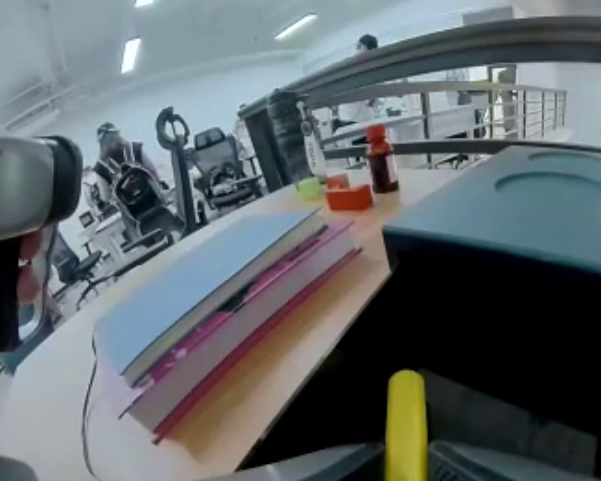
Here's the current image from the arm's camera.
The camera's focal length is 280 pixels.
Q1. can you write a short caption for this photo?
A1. a wide-angle view of books and small items on a table in a busy workspace.

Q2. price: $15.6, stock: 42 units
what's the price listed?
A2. $15.6

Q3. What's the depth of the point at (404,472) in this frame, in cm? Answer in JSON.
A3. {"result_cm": 7.5}

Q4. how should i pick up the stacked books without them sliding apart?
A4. grip the stack firmly from both sides and keep it level as you lift.

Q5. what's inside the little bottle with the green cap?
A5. the little bottle's cap is actually red, not green, and i can't tell for sure what's in it.

